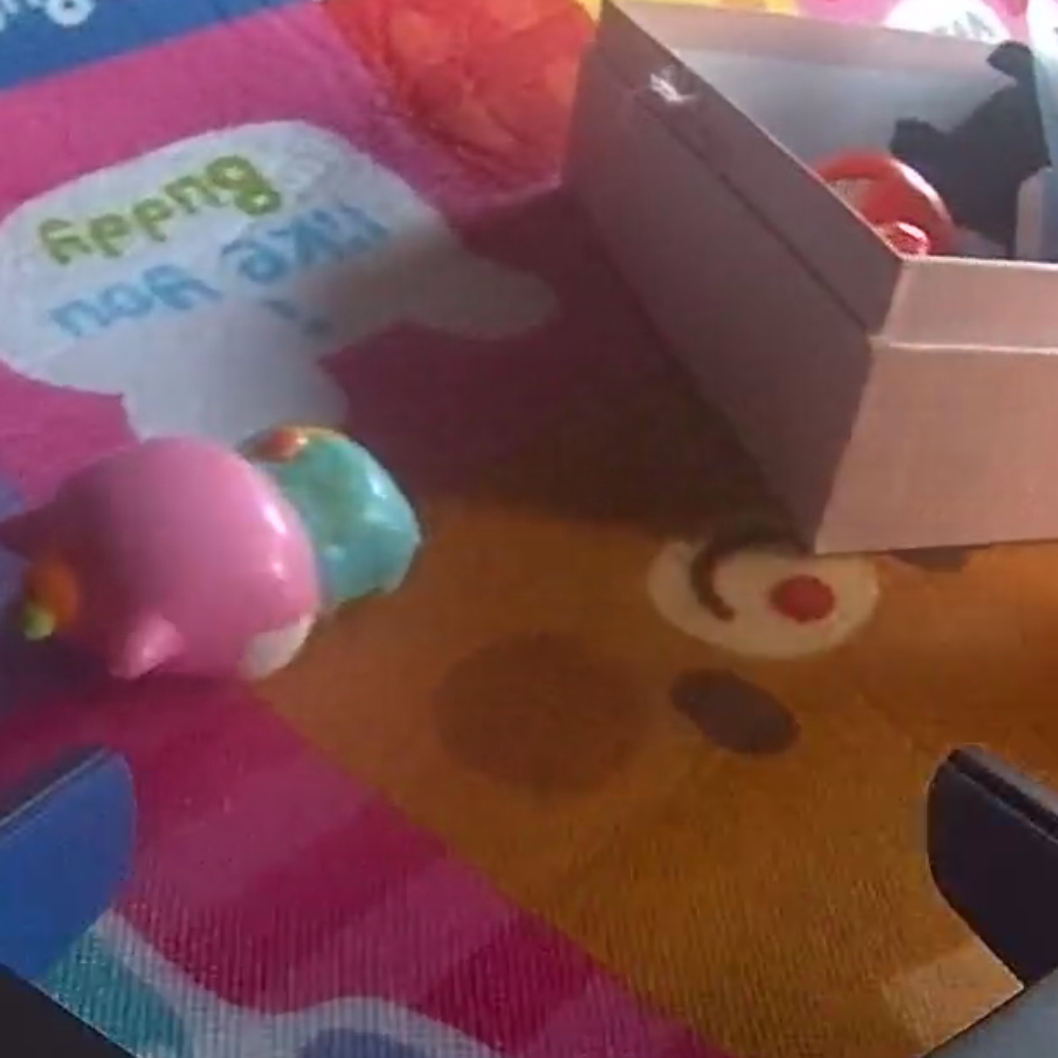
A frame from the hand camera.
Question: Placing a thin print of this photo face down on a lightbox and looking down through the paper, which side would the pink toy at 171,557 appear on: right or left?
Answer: right

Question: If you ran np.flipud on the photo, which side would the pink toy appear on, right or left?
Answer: left

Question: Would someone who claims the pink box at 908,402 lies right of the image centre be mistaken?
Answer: no

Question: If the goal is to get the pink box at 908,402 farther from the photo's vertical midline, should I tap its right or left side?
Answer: left

